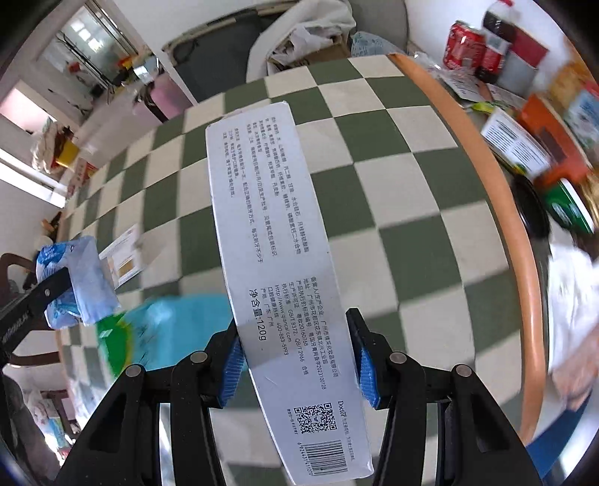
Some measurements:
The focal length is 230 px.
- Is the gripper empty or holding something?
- The gripper is holding something between its jaws.
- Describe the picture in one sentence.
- A black two-jawed gripper holds a long white printed box above a table with a green and cream checkered covering, with assorted items around the cluttered room.
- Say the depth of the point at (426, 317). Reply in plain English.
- Roughly 195 mm from the viewpoint.
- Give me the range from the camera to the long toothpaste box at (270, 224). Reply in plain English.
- Looks like 100 mm.
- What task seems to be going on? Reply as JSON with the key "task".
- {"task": "picking up or moving a long white box over a table"}
